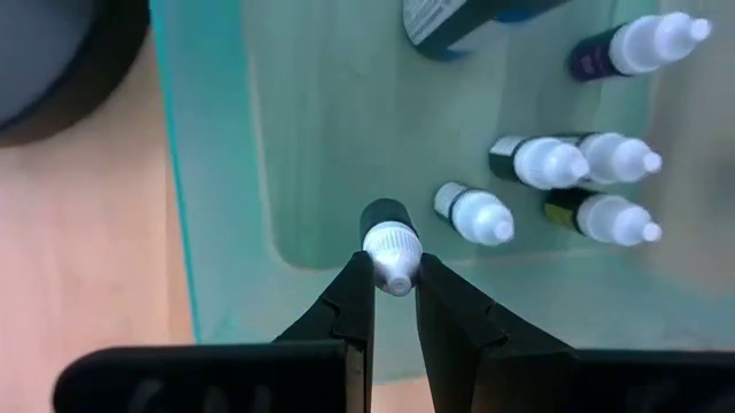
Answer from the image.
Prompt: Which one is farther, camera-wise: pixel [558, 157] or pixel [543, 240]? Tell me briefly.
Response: Seen from the camera, of pixel [558, 157] and pixel [543, 240] the further one is pixel [543, 240].

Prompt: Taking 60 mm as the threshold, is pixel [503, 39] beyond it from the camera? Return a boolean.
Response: true

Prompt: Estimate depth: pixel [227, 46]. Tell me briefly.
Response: In camera coordinates, pixel [227, 46] has a depth of 138 mm.

